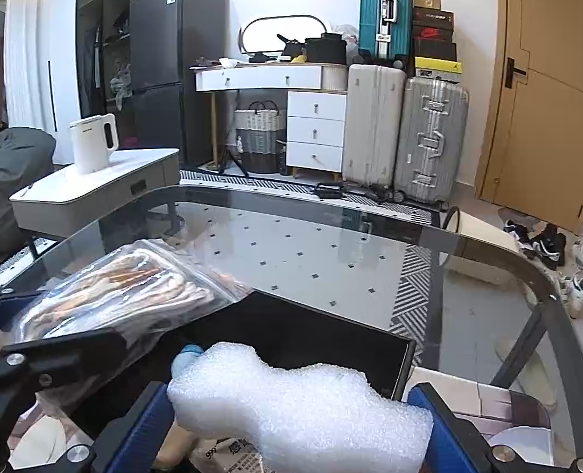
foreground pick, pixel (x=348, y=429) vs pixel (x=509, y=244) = pixel (x=348, y=429)
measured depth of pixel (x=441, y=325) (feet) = 0.9
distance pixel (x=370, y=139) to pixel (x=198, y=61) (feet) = 4.0
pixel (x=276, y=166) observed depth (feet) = 6.9
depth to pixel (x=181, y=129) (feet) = 6.8
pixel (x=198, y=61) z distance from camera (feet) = 6.2
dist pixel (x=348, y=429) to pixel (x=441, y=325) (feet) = 0.8
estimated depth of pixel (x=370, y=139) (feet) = 5.7
